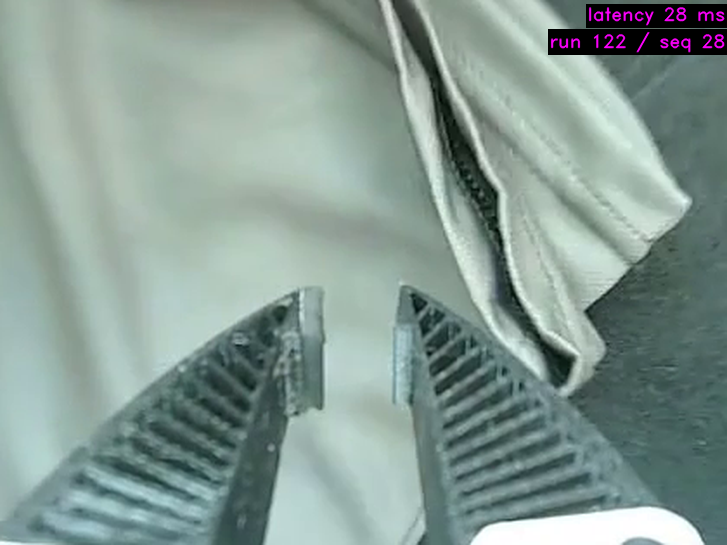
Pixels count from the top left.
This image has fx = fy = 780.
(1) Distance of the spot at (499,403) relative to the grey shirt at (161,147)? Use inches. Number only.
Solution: 5.4
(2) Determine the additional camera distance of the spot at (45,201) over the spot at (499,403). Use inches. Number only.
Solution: 4.5
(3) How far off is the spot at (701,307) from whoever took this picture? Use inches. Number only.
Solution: 7.8
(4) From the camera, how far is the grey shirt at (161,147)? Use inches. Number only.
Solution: 8.0
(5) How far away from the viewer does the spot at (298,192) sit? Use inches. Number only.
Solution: 6.9
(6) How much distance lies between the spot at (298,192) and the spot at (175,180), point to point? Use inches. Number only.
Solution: 1.6
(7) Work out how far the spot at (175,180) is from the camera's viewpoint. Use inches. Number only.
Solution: 7.8
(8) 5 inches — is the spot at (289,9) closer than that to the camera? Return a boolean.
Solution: false
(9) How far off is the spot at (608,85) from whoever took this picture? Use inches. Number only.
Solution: 7.5
